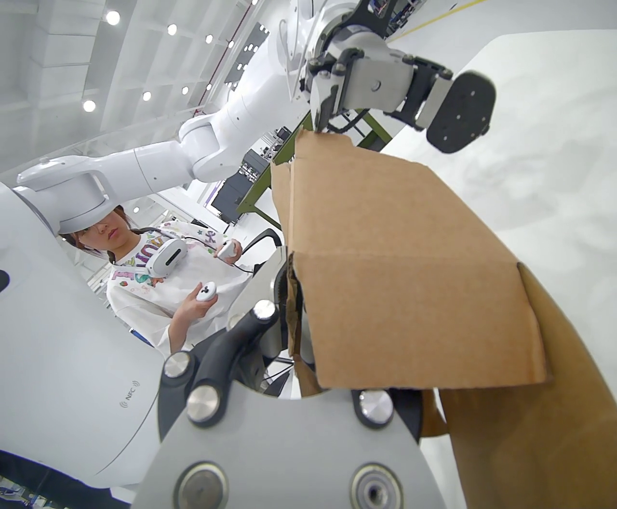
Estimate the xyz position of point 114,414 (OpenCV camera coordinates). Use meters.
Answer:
(-0.269, 0.245, 0.296)

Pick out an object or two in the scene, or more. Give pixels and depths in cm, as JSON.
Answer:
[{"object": "carton", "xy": [399, 269], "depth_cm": 7.7}]

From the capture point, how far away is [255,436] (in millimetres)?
50

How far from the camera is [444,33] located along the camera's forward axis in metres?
1.802

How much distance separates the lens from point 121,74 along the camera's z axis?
399.8 centimetres

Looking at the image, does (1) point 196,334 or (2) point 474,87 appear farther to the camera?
(1) point 196,334

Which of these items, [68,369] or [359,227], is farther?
[68,369]

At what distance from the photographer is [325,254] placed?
0.079 metres

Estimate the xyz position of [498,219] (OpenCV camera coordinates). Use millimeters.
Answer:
(203, -24, 230)

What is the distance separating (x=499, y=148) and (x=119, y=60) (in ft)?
19.218

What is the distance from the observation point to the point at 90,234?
66.9cm

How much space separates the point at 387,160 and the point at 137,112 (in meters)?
6.729

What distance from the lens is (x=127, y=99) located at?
446.1 centimetres

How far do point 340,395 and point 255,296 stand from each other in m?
0.050

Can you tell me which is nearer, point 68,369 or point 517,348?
point 517,348

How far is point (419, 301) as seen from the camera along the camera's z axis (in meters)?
0.071

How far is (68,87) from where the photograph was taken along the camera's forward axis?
11.318 feet

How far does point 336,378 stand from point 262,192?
1.029m
